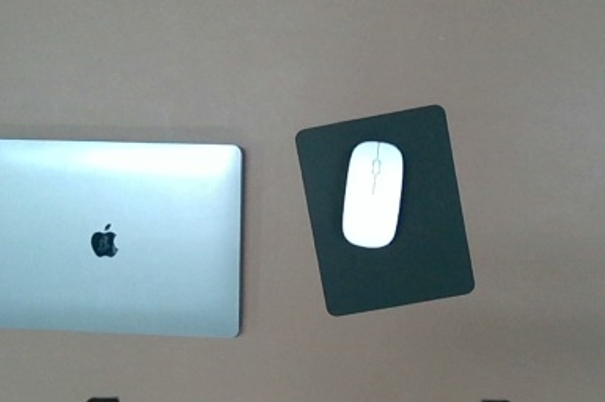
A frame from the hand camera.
I'd like to know the width of the white mouse. Report lengths in cm. Return JSON.
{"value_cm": 5.6}
what depth is the white mouse at
Report lengths in cm. Return JSON.
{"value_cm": 63.7}
how far is the white mouse at pixel (x=373, y=190) from the silver laptop at pixel (x=115, y=237) in real life
Report lengths in cm. Return JSON.
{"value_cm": 28.6}
What's the real length of the white mouse, longest dimension, in cm? Return JSON.
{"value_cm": 11.3}
Along the viewing direction, how far away is the silver laptop, in cm? Return JSON.
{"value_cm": 66.6}
